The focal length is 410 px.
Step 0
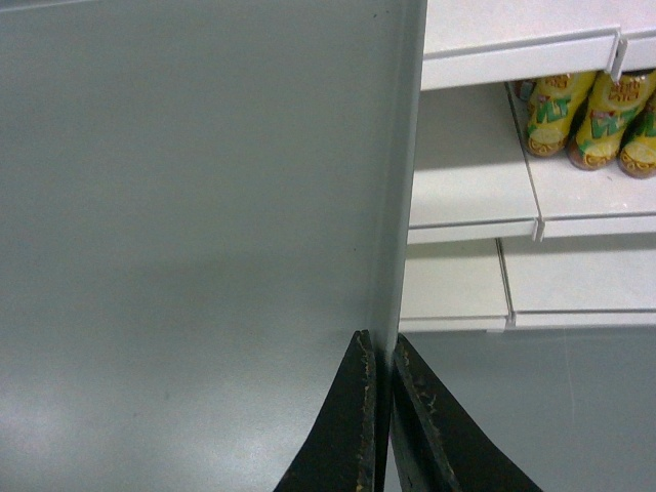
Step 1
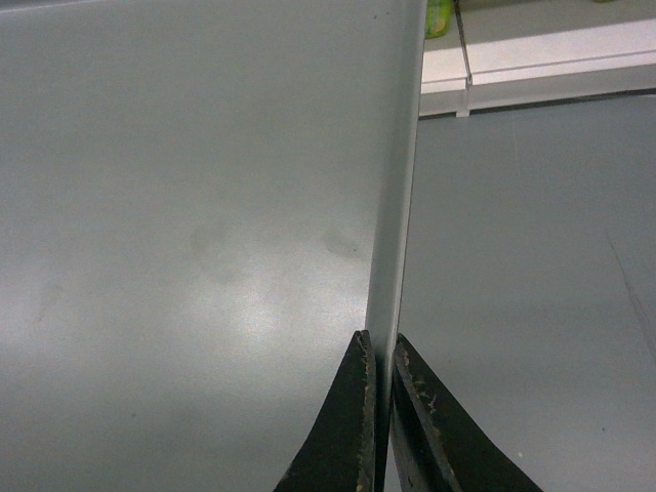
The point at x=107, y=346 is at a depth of 11.8 cm.
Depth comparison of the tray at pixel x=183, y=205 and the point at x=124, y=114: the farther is the point at x=124, y=114.
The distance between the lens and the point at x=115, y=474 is 11.3 cm.
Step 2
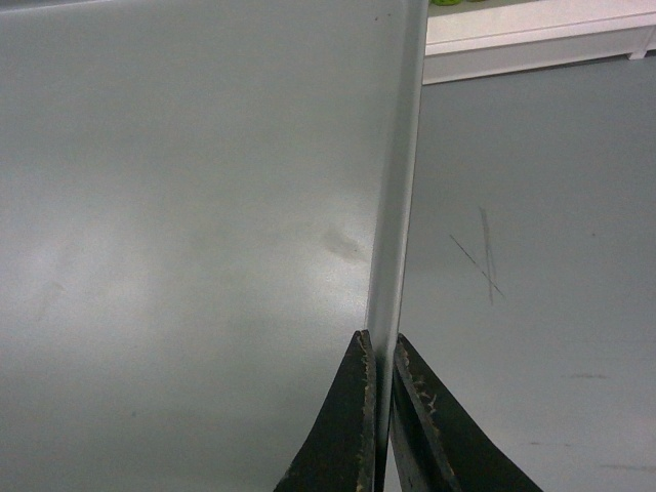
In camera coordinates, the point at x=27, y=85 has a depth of 17.7 cm.
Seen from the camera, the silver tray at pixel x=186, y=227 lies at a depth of 12.9 cm.
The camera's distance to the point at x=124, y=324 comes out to 12.1 cm.
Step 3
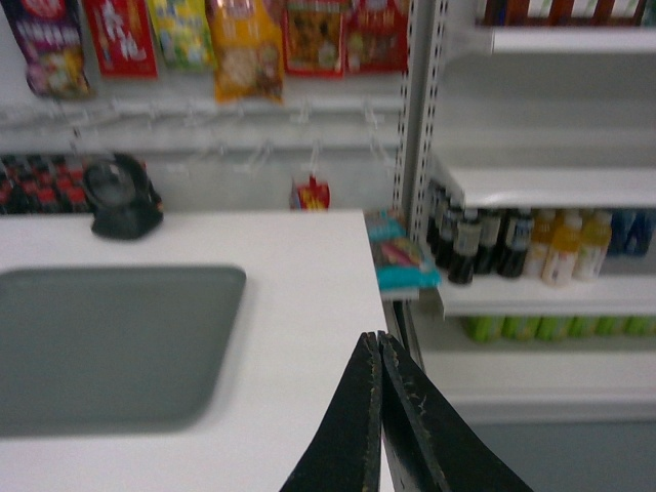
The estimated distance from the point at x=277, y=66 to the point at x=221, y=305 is 67.7 cm.
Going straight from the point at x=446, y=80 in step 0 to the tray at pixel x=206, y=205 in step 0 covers 32.7 cm.
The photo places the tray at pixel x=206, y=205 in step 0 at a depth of 13.3 cm.
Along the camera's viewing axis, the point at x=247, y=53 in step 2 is 15.5 cm out.
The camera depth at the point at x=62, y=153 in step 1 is 15.2 cm.
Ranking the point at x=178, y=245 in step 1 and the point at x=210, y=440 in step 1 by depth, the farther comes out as the point at x=178, y=245 in step 1.
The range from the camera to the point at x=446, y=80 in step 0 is 38.6 cm.
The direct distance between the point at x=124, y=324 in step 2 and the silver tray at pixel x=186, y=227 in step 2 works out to 3.4 cm.
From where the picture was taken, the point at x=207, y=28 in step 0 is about 17.2 cm away.
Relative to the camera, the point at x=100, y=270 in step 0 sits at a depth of 13.6 cm.
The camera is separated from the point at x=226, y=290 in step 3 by 52.9 cm.
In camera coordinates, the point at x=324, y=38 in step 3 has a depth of 94.7 cm.
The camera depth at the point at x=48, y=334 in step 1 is 12.4 cm.
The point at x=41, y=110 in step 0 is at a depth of 17.2 cm.
